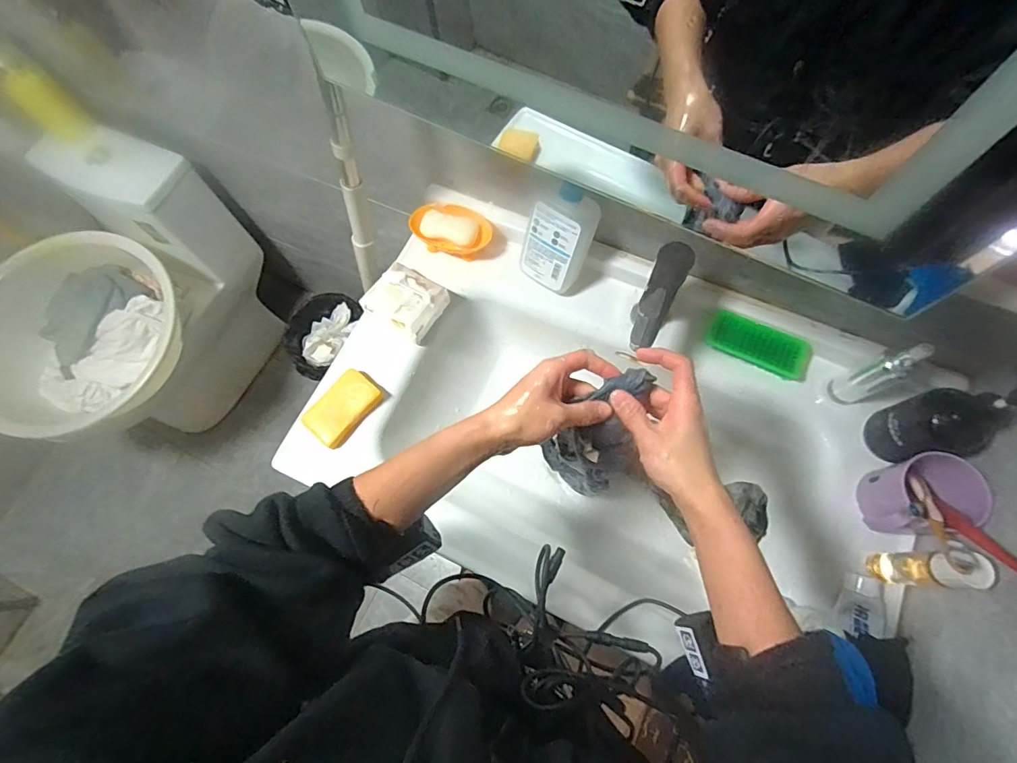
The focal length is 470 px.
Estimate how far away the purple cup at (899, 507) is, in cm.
55.7
